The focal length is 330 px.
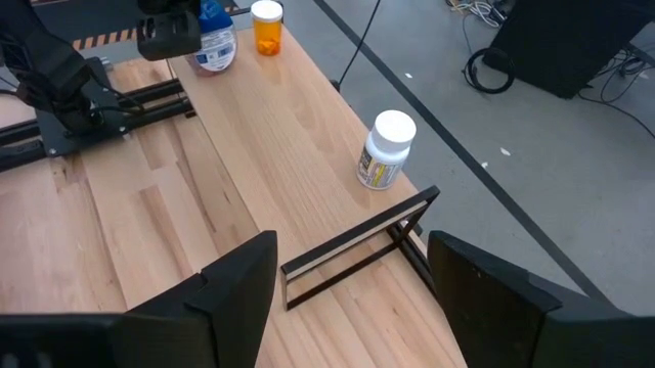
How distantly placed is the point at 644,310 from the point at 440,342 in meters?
1.575

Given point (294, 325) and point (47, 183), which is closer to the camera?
point (294, 325)

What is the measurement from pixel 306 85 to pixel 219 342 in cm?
47.2

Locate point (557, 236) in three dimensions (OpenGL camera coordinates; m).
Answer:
(1.102, -0.240, -1.567)

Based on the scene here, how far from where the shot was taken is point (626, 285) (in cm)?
147.5

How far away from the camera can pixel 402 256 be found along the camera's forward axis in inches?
20.98

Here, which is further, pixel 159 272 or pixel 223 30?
pixel 159 272

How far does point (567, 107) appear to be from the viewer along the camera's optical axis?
80.50 inches

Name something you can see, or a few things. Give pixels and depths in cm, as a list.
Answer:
- white bottle (386, 151): 35.5 cm

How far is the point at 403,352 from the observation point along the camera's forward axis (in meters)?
0.460

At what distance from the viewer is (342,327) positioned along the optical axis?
1.537 ft

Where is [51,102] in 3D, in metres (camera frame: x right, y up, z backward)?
(-0.404, 0.123, -0.487)

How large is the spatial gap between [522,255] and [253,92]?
1495 mm

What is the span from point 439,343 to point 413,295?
0.237ft

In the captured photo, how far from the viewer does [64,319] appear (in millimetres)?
35

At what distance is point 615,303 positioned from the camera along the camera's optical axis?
1.429m

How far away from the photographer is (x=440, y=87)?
2026 millimetres
